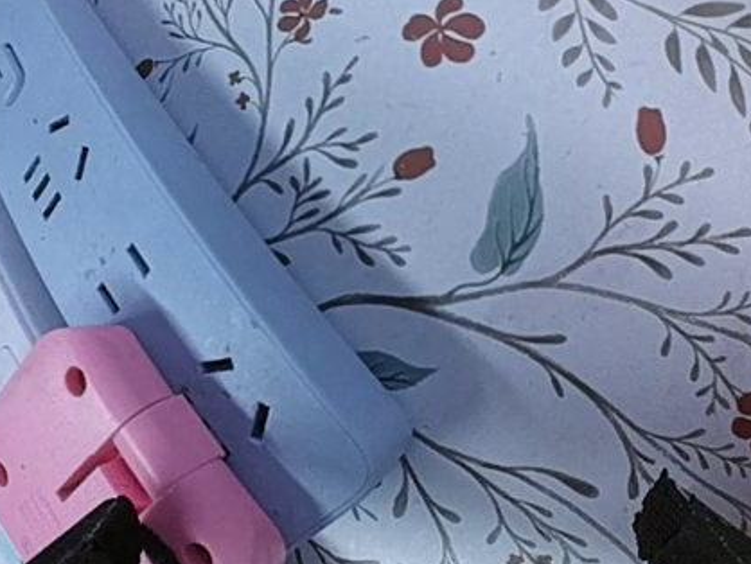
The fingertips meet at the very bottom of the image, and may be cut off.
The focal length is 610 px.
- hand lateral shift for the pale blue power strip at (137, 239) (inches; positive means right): -2
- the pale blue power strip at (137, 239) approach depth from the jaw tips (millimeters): 45
